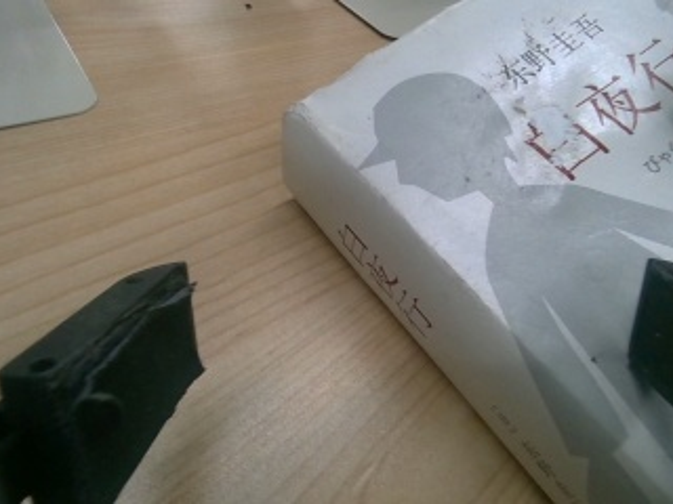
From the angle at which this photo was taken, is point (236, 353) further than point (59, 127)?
No

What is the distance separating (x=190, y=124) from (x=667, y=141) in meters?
0.158

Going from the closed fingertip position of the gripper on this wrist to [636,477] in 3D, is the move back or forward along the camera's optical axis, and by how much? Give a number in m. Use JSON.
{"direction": "back", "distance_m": 0.030}

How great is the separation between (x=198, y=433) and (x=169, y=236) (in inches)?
2.45

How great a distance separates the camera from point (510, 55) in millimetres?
135

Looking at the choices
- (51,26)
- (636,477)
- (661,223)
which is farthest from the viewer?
(51,26)

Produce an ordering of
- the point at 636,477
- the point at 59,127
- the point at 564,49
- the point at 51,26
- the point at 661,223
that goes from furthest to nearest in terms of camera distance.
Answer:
the point at 51,26
the point at 59,127
the point at 564,49
the point at 661,223
the point at 636,477

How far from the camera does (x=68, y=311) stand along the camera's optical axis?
125 mm

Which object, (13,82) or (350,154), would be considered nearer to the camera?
(350,154)

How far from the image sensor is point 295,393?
0.121 m

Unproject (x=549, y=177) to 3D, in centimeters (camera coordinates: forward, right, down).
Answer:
(11.7, 5.7, -2.0)

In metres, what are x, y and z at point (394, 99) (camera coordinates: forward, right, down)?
(0.132, 0.017, -0.044)

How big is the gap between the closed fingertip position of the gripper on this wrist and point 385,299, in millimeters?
23

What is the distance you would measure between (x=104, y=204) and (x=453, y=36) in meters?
0.123

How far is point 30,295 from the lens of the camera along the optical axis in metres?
0.127

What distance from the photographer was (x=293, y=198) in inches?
6.38

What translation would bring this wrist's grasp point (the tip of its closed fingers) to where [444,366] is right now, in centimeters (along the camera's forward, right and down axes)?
(1.2, 1.3, 2.5)

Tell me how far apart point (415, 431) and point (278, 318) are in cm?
4.9

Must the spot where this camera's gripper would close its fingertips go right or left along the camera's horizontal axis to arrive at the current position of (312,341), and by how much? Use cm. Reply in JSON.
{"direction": "left", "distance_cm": 2.3}

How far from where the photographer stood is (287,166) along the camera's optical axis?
0.484ft

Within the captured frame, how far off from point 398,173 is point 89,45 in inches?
6.25

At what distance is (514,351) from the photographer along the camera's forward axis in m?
0.101

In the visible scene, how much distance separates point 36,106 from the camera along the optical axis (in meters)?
0.169

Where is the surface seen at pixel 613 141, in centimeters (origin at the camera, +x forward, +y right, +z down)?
(12.0, 7.6, -3.0)

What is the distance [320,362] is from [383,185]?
5.1cm

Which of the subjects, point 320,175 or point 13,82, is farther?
point 13,82

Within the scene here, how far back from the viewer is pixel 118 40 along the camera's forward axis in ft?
0.663
